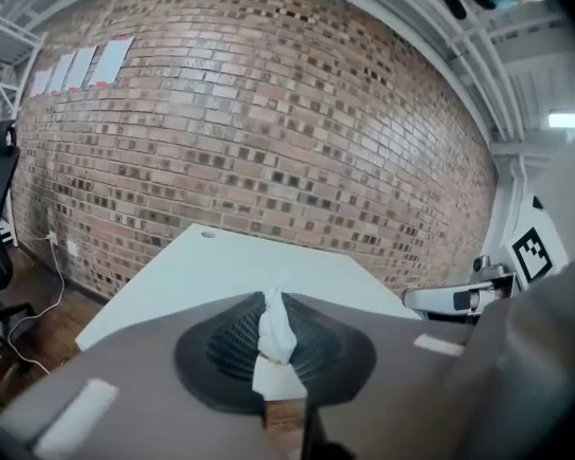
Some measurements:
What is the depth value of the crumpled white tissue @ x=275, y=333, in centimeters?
9.6 cm or so.
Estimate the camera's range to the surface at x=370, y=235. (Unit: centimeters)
About 89.0 cm from the camera.
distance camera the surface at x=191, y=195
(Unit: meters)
0.593 m.
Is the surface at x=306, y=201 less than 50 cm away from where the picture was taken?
No
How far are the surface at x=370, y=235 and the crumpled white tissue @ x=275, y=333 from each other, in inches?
I get 36.6 in.
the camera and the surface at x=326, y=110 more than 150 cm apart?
No
